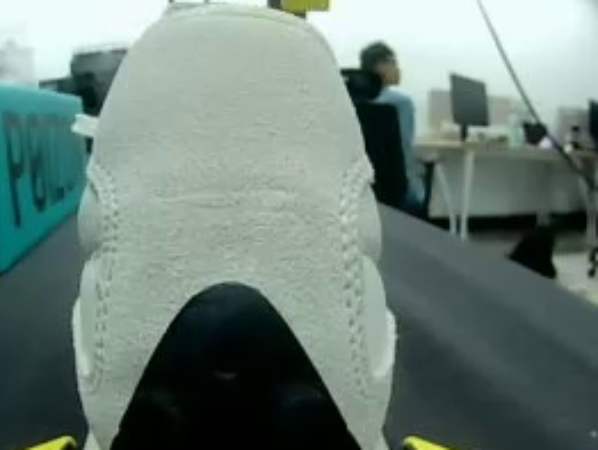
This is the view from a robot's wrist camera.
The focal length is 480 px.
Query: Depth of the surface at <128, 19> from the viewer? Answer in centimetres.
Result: I'd estimate 289 cm.
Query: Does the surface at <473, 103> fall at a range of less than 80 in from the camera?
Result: no
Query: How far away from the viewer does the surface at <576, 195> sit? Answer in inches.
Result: Close to 155 in.
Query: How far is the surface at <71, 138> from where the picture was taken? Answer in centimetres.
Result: 59 cm, roughly.
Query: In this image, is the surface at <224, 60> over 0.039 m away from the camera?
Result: yes
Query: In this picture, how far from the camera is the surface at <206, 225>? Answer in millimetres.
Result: Its depth is about 85 mm.
